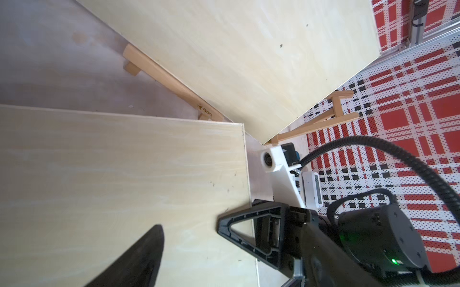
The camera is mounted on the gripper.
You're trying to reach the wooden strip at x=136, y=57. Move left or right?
left
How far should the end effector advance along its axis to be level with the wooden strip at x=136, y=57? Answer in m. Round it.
0.21
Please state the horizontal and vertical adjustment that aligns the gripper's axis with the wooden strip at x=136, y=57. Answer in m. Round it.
0.14 left, 0.09 up
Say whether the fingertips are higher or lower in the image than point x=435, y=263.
higher
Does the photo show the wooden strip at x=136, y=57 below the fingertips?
no
